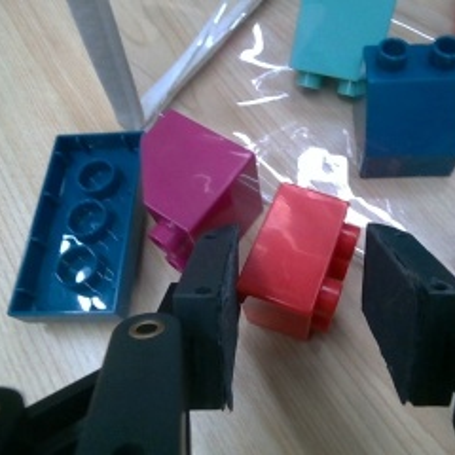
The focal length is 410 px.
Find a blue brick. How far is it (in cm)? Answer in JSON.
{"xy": [84, 247], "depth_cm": 12.5}
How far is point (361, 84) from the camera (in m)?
0.138
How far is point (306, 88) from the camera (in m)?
0.162
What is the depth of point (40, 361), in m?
0.122
